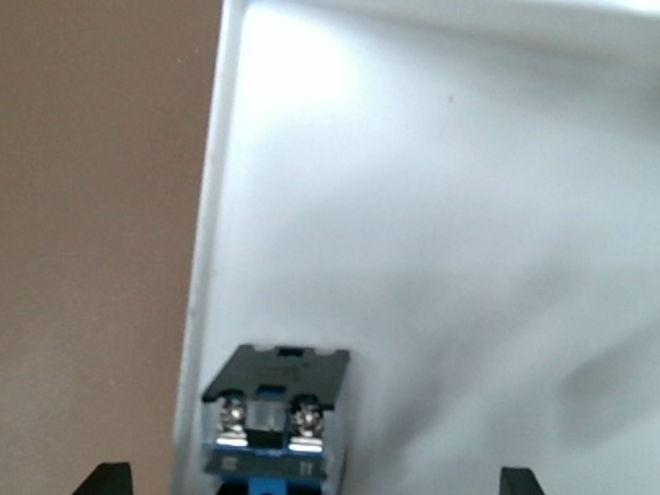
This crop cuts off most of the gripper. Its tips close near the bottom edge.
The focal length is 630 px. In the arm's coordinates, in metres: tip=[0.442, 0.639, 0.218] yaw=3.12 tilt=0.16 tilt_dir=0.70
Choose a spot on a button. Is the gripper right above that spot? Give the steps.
Button: at (275, 479)
Spot straight below the gripper: (325, 471)
Error right in the picture ≈ -0.014 m
Error up in the picture ≈ -0.003 m
Picture right, in the arm's axes = (cos(yaw), sin(yaw)) = (cos(3.12), sin(3.12)) = (-1.000, 0.022)
Picture up, in the arm's axes = (-sin(yaw), cos(yaw)) = (-0.022, -1.000)
Move = error right * picture right + error up * picture up = -0.014 * (-1.000, 0.022) + (-0.003) * (-0.022, -1.000) = (0.014, 0.003) m
Goal = tip + move = (0.442, 0.639) + (0.014, 0.003) = (0.456, 0.642) m
Distance to move = sqrt(0.014^2 + 0.003^2) = 0.014 m
Lined up (within 0.02 m)? 0.014 < 0.02, so yes
